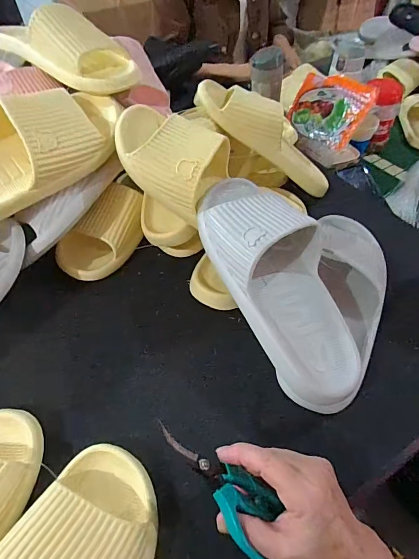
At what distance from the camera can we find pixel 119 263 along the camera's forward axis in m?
0.51

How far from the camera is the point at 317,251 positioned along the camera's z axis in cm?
41.4

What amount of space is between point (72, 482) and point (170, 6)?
1218 mm

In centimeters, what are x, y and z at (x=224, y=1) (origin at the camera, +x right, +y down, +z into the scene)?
(4.3, -79.4, 106.9)

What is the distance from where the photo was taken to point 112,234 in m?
0.50

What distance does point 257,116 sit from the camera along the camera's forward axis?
51.6cm

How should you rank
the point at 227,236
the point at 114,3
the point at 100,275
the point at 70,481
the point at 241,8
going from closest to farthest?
the point at 70,481
the point at 227,236
the point at 100,275
the point at 241,8
the point at 114,3

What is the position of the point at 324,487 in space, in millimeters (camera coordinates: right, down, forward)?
(88, 159, 285)

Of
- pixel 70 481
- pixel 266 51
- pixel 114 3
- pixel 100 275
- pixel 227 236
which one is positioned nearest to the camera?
pixel 70 481

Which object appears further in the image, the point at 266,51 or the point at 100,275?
the point at 266,51

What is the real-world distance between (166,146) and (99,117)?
113 millimetres

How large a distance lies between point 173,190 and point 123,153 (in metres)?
0.07

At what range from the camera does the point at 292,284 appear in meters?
0.40

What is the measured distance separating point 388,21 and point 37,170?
131.5cm

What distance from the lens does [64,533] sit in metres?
0.28

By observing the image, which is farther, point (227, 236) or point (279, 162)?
point (279, 162)

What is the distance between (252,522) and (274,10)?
5.097 ft

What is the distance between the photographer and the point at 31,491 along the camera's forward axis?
0.33 metres

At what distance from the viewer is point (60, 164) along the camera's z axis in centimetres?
42.3

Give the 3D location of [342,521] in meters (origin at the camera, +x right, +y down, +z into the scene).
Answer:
(0.099, 0.181, 0.279)

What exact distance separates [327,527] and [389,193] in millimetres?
720

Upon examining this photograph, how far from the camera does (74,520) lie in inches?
11.18

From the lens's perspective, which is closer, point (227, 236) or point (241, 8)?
point (227, 236)
